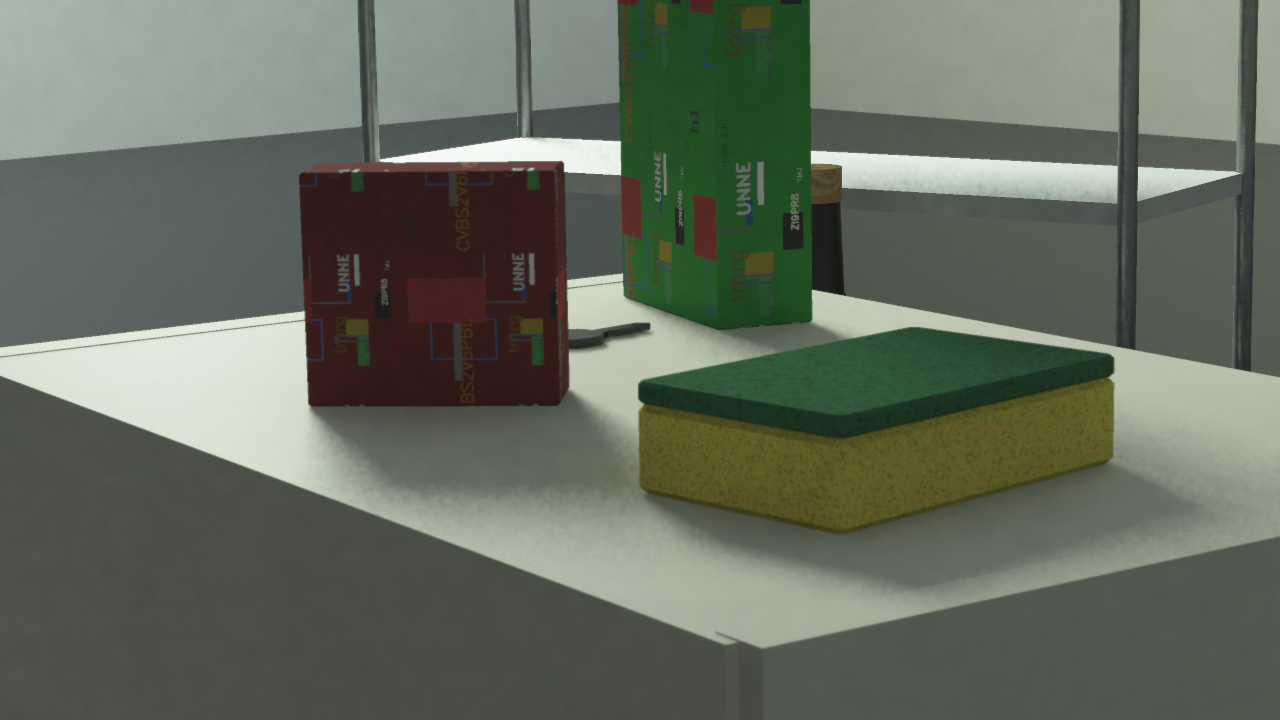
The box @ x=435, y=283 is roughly 8 cm across.
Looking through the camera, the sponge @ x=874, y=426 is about 69 cm away.
